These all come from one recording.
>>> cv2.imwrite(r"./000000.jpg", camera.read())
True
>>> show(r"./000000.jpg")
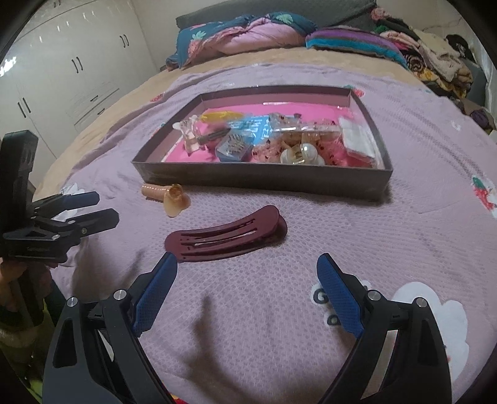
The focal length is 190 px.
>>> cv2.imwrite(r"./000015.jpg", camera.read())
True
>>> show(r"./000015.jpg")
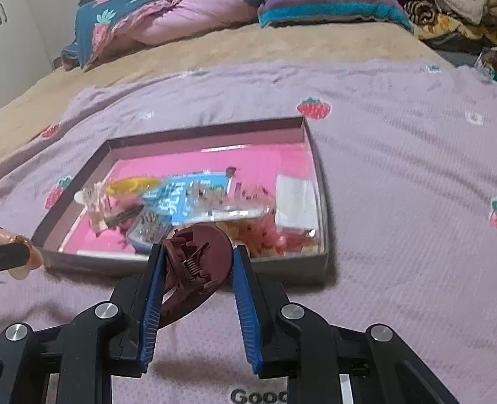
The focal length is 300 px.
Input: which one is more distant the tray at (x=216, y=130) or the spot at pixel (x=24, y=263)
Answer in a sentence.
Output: Between the spot at pixel (x=24, y=263) and the tray at (x=216, y=130), the one that lies farther from the camera is the tray at (x=216, y=130).
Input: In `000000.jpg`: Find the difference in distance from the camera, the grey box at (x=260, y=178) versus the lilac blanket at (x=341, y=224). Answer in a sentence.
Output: The range offset of the grey box at (x=260, y=178) beyond the lilac blanket at (x=341, y=224) is 1.1in.
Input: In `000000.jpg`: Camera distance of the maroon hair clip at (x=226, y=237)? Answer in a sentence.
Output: The maroon hair clip at (x=226, y=237) appears at a camera distance of 6.5in.
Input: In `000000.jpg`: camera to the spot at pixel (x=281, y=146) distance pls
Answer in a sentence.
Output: From where the picture was taken, the spot at pixel (x=281, y=146) is about 7.1in away.
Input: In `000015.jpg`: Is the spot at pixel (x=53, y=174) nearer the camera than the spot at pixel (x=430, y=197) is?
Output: no
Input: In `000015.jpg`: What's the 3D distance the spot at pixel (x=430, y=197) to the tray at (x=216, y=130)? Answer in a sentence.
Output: A straight line from the spot at pixel (x=430, y=197) to the tray at (x=216, y=130) would be 11.4in long.
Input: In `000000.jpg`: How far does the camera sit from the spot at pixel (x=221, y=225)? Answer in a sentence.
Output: Along the camera's viewing axis, the spot at pixel (x=221, y=225) is 6.9in out.
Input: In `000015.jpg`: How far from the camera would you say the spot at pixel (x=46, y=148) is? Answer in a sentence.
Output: The spot at pixel (x=46, y=148) sits 20.6in from the camera.
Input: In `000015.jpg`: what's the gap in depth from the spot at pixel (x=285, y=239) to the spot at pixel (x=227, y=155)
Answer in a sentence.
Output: The distance from the camera to the spot at pixel (x=227, y=155) exceeds that to the spot at pixel (x=285, y=239) by 5.6in.
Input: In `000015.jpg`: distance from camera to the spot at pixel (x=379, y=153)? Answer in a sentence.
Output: From the lens, the spot at pixel (x=379, y=153) is about 13.8in away.
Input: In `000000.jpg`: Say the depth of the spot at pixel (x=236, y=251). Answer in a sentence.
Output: Looking through the camera, the spot at pixel (x=236, y=251) is about 6.3in away.
